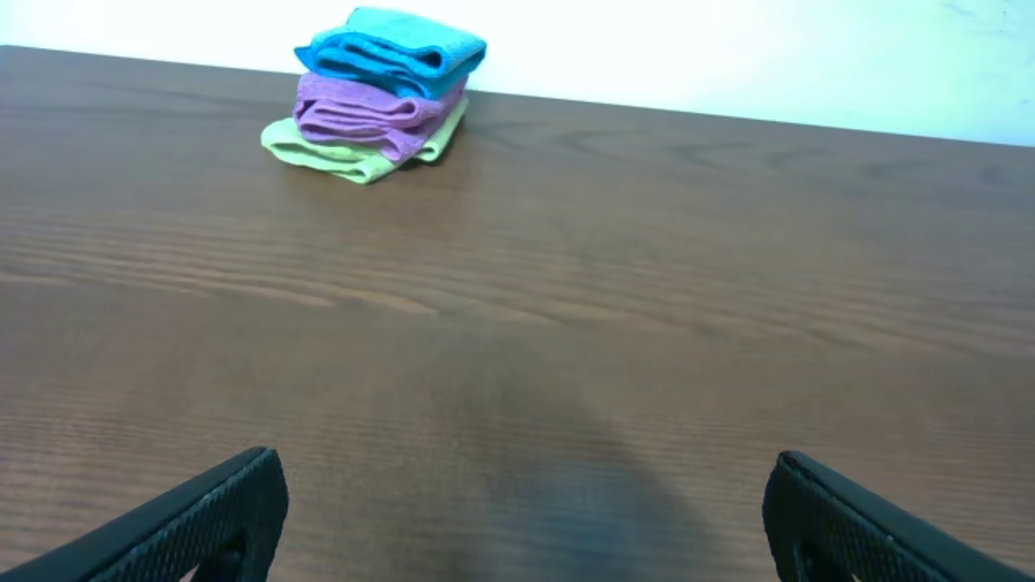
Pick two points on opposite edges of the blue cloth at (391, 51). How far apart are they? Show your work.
Real size ≈ 12.2 cm
Edge pixels: (320, 32), (468, 72)
Apparent size = √((468 − 320)² + (72 − 32)²) = 153 px
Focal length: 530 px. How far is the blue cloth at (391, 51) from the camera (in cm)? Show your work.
Distance from the camera = focal length × real size / apparent size = 530 × 12.2 / 153 = 42.3 cm
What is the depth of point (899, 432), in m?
0.29
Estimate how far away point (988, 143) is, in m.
0.63
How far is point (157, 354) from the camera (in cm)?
28.1
